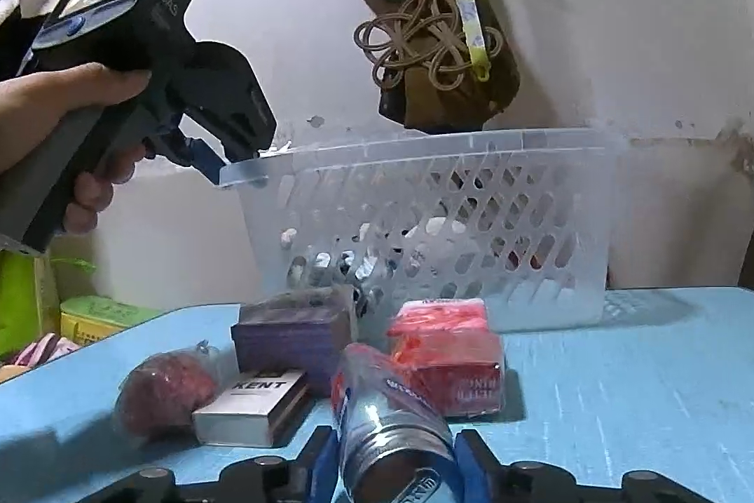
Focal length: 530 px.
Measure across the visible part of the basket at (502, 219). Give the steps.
Real size ≈ 23.3 cm
Edges: (251, 244), (609, 225)
Size in pixels = √((609 - 251)² + (244 - 225)²) = 359 px
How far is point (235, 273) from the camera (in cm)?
122.2
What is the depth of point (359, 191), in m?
0.312
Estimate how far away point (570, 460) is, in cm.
17.6
